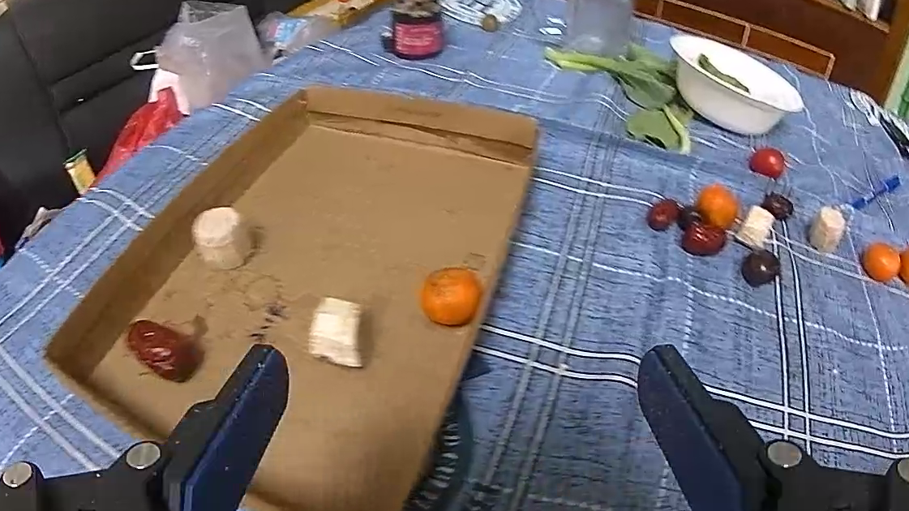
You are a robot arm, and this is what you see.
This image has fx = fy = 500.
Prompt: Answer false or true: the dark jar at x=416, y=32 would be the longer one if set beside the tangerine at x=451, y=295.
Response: true

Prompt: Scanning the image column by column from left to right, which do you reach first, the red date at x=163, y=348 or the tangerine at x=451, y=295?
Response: the red date

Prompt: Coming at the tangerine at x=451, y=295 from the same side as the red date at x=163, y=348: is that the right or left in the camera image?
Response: left

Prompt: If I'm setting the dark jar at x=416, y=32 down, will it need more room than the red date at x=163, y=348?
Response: yes

